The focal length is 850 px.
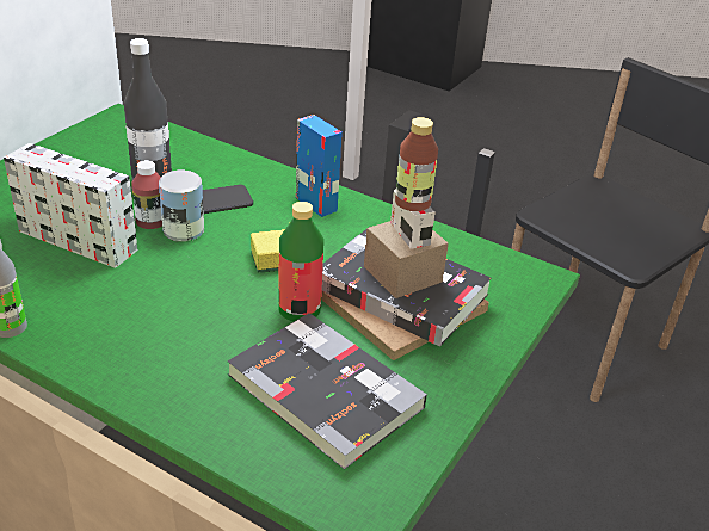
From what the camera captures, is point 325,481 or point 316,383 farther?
point 316,383

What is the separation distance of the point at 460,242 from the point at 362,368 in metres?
0.421

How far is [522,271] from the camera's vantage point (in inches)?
59.36

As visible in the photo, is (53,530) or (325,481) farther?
(325,481)

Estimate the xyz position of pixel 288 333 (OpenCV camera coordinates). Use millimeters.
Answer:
(-101, 104, 1293)

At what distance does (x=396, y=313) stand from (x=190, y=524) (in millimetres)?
619

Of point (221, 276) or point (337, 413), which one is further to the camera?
point (221, 276)

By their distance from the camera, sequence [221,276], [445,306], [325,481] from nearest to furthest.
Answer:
[325,481] → [445,306] → [221,276]

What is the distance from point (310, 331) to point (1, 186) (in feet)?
2.424

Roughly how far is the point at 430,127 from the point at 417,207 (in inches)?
4.97

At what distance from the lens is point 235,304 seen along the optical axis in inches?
54.50

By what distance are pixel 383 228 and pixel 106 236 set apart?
463 mm

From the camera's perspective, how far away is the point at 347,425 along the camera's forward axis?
114.9 centimetres

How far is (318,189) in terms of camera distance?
5.196 feet

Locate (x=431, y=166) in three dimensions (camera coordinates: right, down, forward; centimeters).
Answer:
(11.3, -14.5, 124.2)

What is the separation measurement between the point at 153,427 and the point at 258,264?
0.380 m

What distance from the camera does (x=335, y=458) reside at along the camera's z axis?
113.0 centimetres

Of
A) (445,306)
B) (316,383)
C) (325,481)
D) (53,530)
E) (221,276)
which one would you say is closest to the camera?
(53,530)

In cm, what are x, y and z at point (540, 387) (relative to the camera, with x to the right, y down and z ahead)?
(56.5, 37.0, 258.2)

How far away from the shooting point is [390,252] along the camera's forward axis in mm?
1305

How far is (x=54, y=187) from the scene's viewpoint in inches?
55.25

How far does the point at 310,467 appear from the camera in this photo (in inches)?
44.20

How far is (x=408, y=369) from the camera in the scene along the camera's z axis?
1.286 meters
